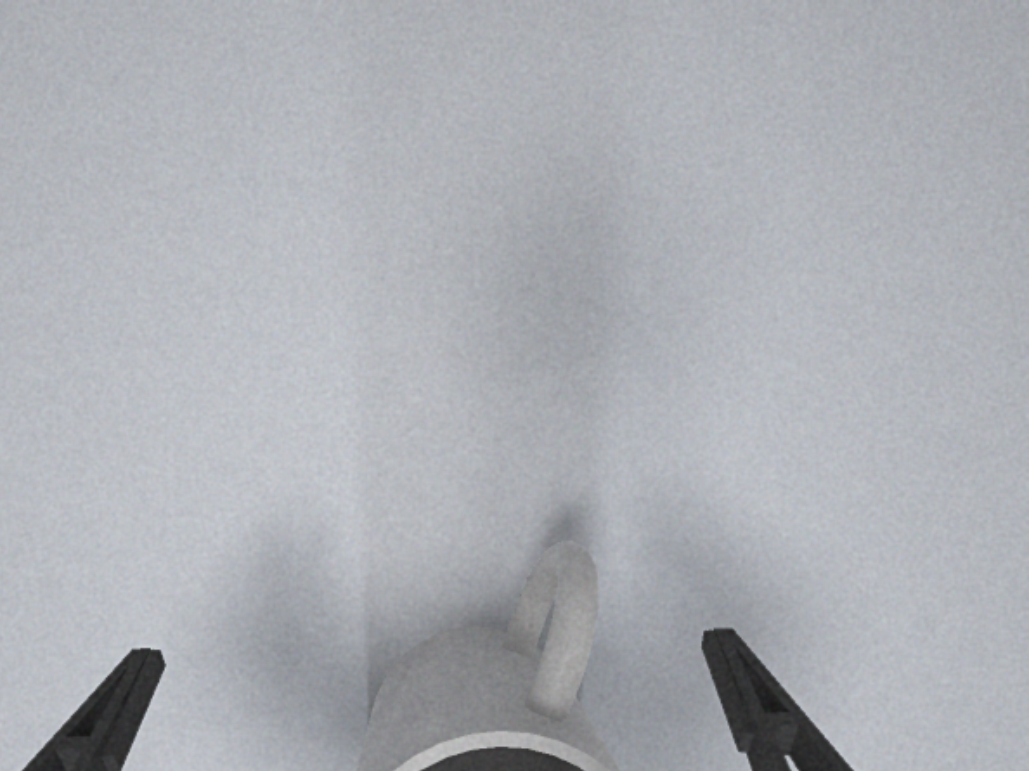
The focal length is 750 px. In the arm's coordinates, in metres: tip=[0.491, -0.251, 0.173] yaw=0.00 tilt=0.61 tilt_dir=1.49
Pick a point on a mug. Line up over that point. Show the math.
Mug: at (492, 707)
Spot straight below the gripper: (434, 565)
Gap right in the image ≈ 0.013 m
Gap up in the image ≈ -0.020 m
Image right, in the arm's axes = (cos(yaw), sin(yaw)) = (cos(0.00), sin(0.00)) = (1.000, 0.000)
Image up, in the arm's axes = (-sin(yaw), cos(yaw)) = (0.000, 1.000)
Move = gap right × image right + gap up × image up = 0.013 × (1.000, 0.000) + (-0.020) × (0.000, 1.000) = (0.013, -0.020) m
Target = tip + move = (0.491, -0.251) + (0.013, -0.020) = (0.504, -0.271) m
Distance to move = √(0.013² + (-0.020)²) = 0.024 m
Lined up already (within 0.02 m)? 0.024 ≥ 0.02, so no
